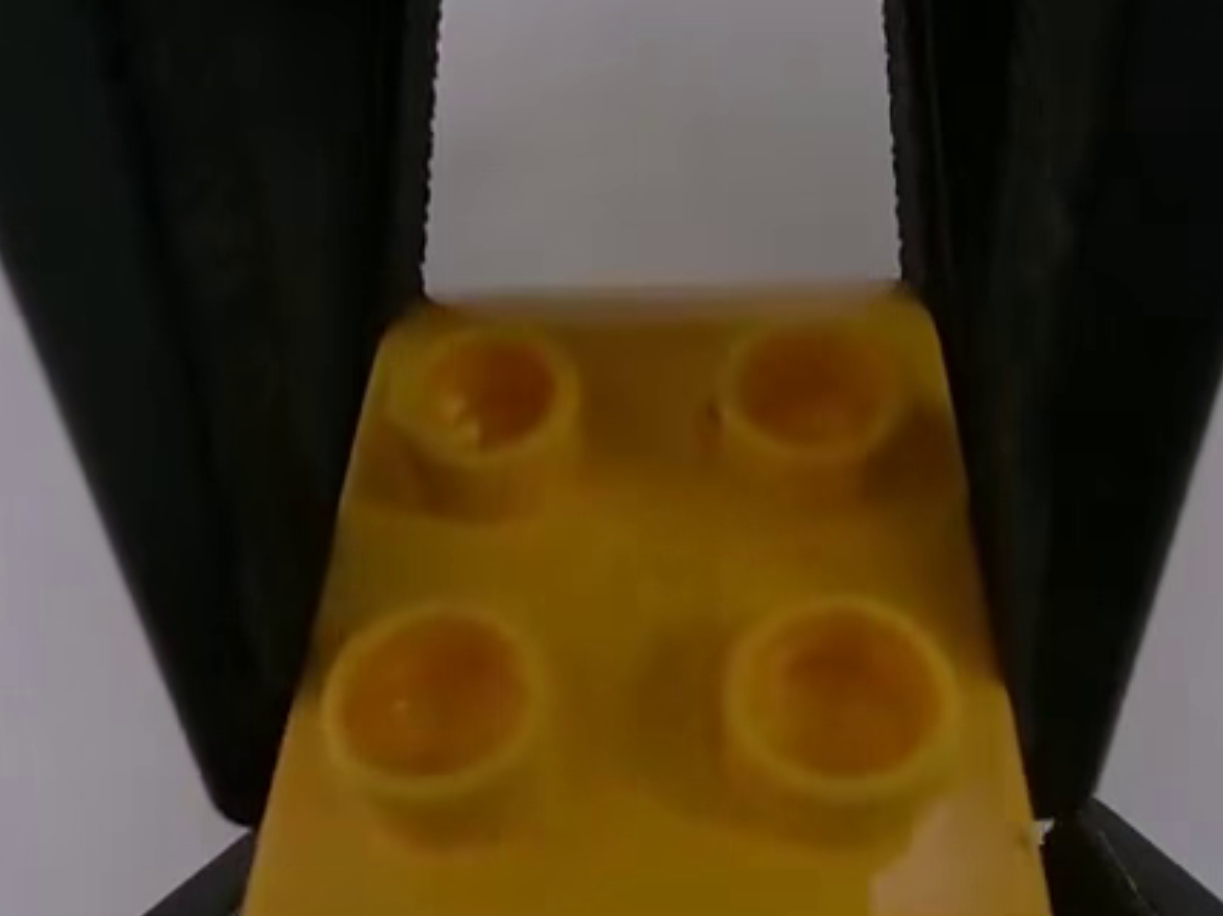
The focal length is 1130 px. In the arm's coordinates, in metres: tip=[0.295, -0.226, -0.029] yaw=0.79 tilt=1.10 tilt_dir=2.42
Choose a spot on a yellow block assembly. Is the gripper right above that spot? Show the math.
Yellow block assembly: at (647, 834)
Spot straight below the gripper: (667, 871)
Gap right in the image ≈ 0.004 m
Gap up in the image ≈ -0.013 m (measured parallel to the ground, though from here the point appears above the landing spot)
Image right, in the arm's axes = (cos(yaw), sin(yaw)) = (cos(0.79), sin(0.79)) = (0.704, 0.710)
Image up, in the arm's axes = (-sin(yaw), cos(yaw)) = (-0.710, 0.704)
Move = gap right × image right + gap up × image up = 0.004 × (0.704, 0.710) + (-0.013) × (-0.710, 0.704) = (0.012, -0.006) m
Goal = tip + move = (0.295, -0.226) + (0.012, -0.006) = (0.307, -0.232) m
Distance to move = √(0.012² + (-0.006)²) = 0.013 m
Lined up (within 0.02 m)? 0.013 < 0.02, so yes
